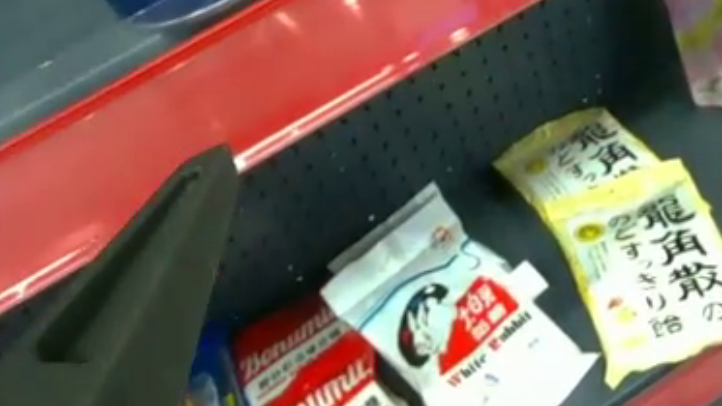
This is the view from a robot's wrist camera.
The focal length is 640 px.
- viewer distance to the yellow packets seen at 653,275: 0.50 m
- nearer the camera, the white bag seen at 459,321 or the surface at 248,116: The surface at 248,116
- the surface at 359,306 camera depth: 0.57 m
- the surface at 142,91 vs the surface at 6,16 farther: The surface at 6,16
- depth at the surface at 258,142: 0.19 m
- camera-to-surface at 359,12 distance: 0.19 m
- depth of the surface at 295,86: 0.19 m
